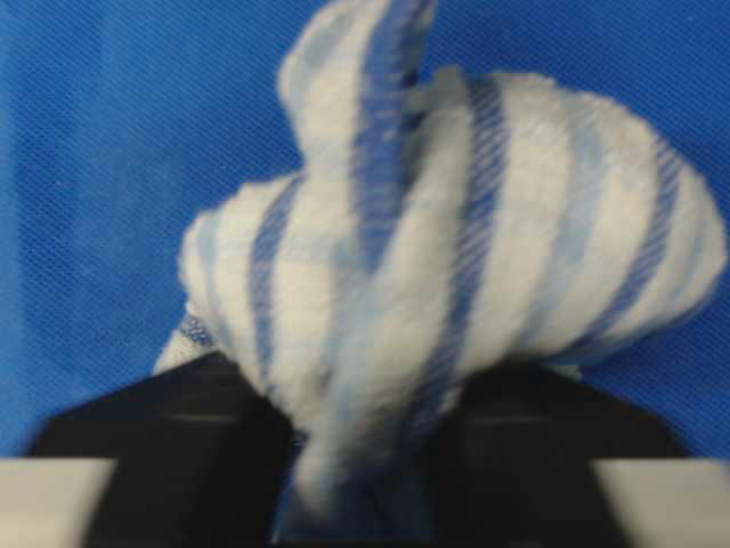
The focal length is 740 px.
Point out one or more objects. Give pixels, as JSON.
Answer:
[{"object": "towel", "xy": [456, 250]}]

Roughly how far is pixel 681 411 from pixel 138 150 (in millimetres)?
143

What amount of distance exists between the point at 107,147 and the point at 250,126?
3.4 cm

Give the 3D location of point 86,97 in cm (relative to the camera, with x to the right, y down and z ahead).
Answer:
(-6.5, -4.5, 17.6)

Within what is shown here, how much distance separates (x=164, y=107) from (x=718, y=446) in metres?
0.152

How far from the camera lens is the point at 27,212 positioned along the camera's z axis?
17.6cm

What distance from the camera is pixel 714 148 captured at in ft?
0.560

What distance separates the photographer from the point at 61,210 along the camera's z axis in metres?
0.176

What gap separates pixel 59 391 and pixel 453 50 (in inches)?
4.88

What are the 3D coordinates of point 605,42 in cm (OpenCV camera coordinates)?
(5.7, -5.6, 17.2)

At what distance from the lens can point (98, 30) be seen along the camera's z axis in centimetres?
17.6

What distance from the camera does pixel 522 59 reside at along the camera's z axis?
6.80 inches

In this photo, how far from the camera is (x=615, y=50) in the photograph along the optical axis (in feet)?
0.564

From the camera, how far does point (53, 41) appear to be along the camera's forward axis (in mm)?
176

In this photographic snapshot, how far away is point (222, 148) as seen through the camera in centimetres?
17.5
